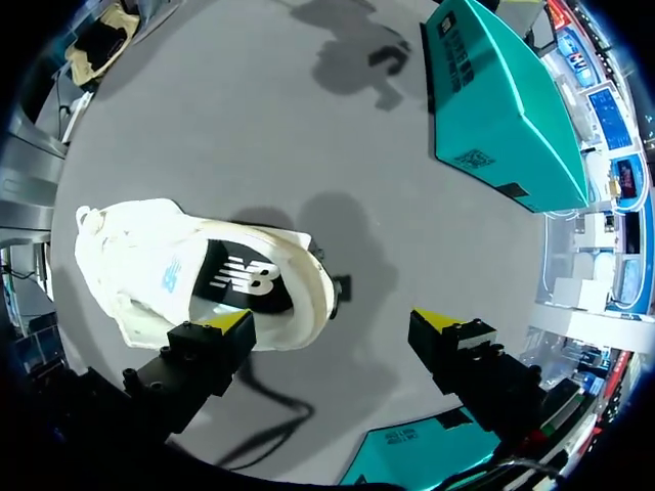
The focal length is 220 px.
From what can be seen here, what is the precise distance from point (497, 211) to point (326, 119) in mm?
288

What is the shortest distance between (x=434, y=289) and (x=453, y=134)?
0.191 meters

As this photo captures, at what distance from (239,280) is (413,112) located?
0.286 m

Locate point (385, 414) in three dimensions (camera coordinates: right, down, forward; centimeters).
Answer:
(7.6, 25.7, 22.5)

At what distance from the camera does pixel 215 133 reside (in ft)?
0.641

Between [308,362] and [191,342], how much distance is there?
0.180m

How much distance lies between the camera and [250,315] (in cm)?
10.0

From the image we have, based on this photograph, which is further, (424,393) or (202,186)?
(424,393)

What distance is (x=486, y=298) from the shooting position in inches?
10.27

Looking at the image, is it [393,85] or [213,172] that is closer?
[213,172]

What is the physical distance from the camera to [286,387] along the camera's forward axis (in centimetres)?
20.2

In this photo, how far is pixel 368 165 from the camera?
0.748ft

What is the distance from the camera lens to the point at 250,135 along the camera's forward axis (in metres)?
0.203

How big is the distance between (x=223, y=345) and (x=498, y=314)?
15.36 inches

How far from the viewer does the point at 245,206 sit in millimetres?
202

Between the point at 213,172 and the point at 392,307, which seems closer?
the point at 213,172

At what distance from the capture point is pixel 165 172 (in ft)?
0.599

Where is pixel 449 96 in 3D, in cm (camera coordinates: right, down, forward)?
(15.6, -18.4, 21.3)

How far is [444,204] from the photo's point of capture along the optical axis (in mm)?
247

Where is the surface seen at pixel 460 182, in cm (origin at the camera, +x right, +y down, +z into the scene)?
(17.4, -7.3, 25.4)

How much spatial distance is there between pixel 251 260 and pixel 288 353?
115mm
